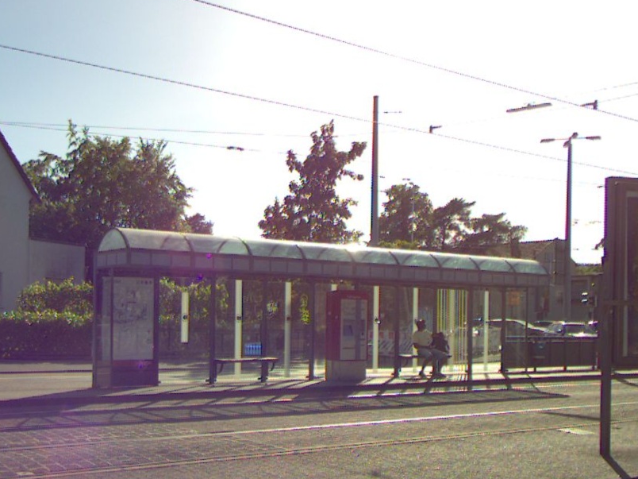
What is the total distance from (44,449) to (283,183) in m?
30.6

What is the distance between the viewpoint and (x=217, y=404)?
12.5m

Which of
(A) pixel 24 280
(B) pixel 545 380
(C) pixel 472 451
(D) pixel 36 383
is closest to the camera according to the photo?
(C) pixel 472 451

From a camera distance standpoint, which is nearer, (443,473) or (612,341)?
(443,473)

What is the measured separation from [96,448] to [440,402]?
292 inches

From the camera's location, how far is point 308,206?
39371mm

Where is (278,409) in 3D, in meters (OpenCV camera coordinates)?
(-0.64, 2.54, 12.09)

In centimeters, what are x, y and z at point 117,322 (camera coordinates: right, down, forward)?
(-395, 154, 1494)

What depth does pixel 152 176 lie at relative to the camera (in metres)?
56.0

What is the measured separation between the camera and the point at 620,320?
9.15 m

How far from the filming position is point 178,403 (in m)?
12.3

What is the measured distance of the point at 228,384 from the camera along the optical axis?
47.8 feet

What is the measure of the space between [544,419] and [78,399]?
7.17 metres

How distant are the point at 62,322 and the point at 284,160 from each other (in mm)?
16566

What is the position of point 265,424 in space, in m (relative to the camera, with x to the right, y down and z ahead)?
(-0.71, 2.36, 10.30)

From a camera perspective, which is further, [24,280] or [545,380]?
[24,280]

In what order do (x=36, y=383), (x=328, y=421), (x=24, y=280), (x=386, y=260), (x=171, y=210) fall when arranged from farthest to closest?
(x=171, y=210), (x=24, y=280), (x=386, y=260), (x=36, y=383), (x=328, y=421)

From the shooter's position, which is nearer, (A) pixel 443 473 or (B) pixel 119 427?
(A) pixel 443 473

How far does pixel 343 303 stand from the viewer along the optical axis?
1828 centimetres

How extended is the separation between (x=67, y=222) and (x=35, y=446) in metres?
41.2

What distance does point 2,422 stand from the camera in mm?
9621

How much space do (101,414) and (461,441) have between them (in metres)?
4.96

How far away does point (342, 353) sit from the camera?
1821cm
